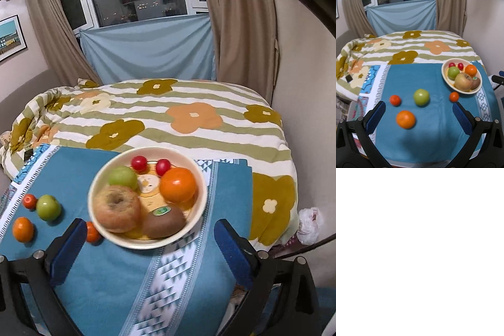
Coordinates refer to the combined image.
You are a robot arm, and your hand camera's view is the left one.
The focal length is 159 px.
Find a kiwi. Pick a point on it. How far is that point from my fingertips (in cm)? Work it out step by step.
Where the fingertips would meet: pixel (151, 221), depth ≈ 12.9 cm
Kiwi: pixel (163, 221), depth ≈ 20.8 cm
Ahead = object depth - fingertip depth = 20.8 - 12.9 = 7.9 cm
Right of the fingertips ≈ 1.8 cm
Down from the fingertips ≈ 2.3 cm
Straight-line distance = √(ahead² + right² + down²) = √(7.9² + 1.8² + 2.3²) = 8.4 cm
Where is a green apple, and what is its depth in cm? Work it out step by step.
Pixel: (123, 177)
Edge pixels: (109, 172), (138, 180)
Size in the image = √((138 - 109)² + (180 - 172)²) = 30 px
Actual size ≈ 5.2 cm
Distance from the camera = focal length · actual size / size in the image = 159 · 5.2 / 30 = 27.6 cm
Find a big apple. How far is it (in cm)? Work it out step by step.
Pixel: (117, 208)
Edge pixels: (115, 233), (118, 185)
Size in the image = √((118 - 115)² + (233 - 185)²) = 48 px
Actual size ≈ 6.8 cm
Distance from the camera = focal length · actual size / size in the image = 159 · 6.8 / 48 = 22.5 cm
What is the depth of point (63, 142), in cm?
83.2
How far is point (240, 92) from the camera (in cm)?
82.7
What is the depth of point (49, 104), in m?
1.077
